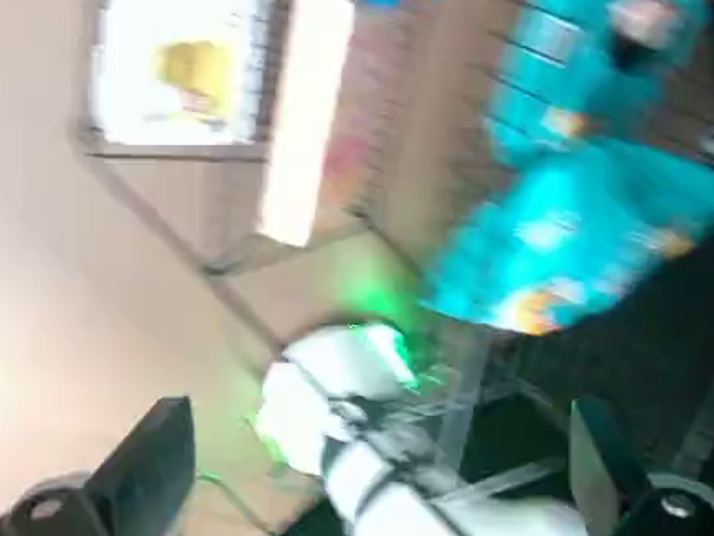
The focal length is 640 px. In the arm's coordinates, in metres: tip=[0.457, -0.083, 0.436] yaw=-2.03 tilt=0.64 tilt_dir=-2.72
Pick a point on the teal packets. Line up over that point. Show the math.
Teal packets: pixel (577, 228)
Spot straight below the gripper: (143, 40)
Error right in the picture ≈ 0.084 m
Error up in the picture ≈ 0.008 m (as if seen from straight overhead; perspective puts the point's pixel below the landing spot)
Picture right, in the arm's axes = (cos(yaw), sin(yaw)) = (cos(-2.03), sin(-2.03)) = (-0.443, -0.896)
Picture up, in the arm's axes = (-sin(yaw), cos(yaw)) = (0.896, -0.443)
Move = error right × picture right + error up × picture up = 0.084 × (-0.443, -0.896) + 0.008 × (0.896, -0.443) = (-0.030, -0.079) m
Goal = tip + move = (0.457, -0.083) + (-0.030, -0.079) = (0.427, -0.162) m
Distance to move = √((-0.030)² + (-0.079)²) = 0.085 m
Lined up already (within 0.02 m)? 0.085 ≥ 0.02, so no
